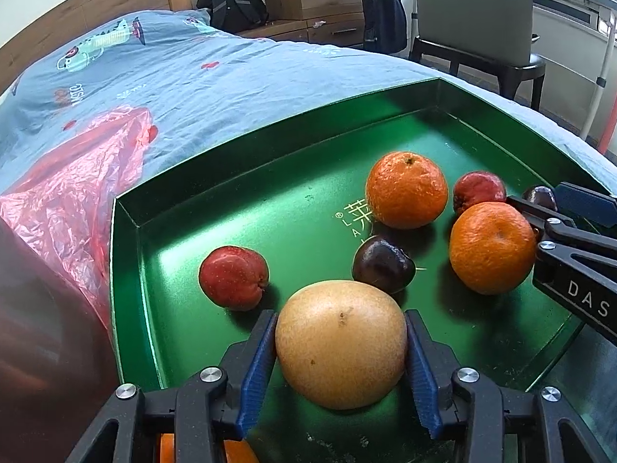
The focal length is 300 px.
gripper opening for the orange at column 406, row 190: 1.8 inches
the orange at column 406, row 190 depth value: 5.7 inches
